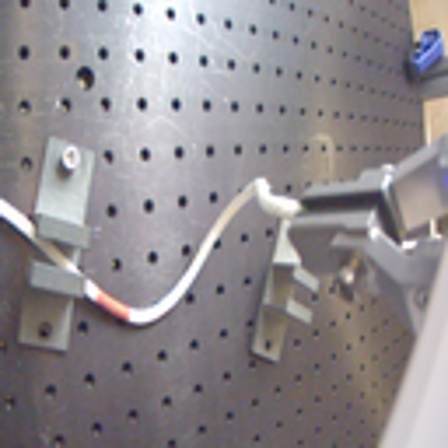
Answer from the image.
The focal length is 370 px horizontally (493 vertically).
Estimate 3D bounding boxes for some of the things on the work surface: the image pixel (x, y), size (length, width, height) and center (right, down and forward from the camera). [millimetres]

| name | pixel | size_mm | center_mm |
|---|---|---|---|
| gray metal bracket | [285, 274] | [81, 30, 29] | [49, 40, 276] |

